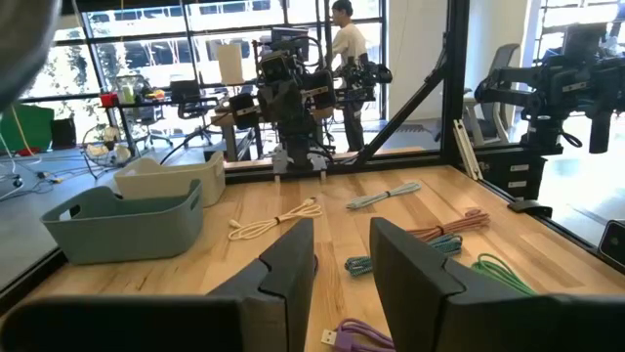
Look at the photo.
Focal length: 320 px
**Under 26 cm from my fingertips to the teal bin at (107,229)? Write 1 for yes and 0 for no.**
0

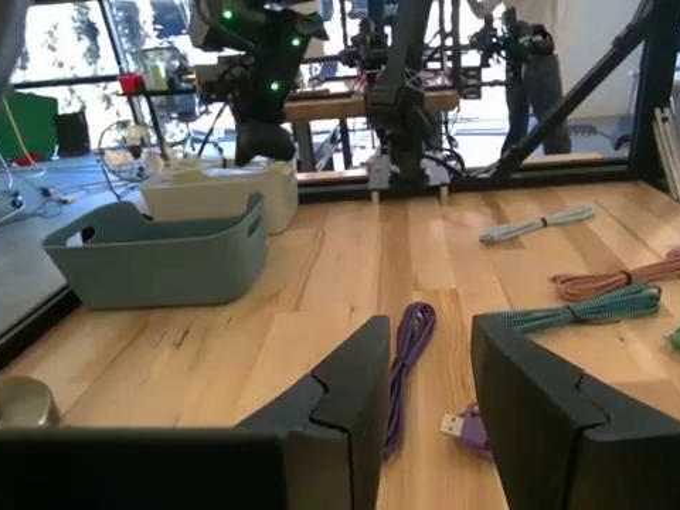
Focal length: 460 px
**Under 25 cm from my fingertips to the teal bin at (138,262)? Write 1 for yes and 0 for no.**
0

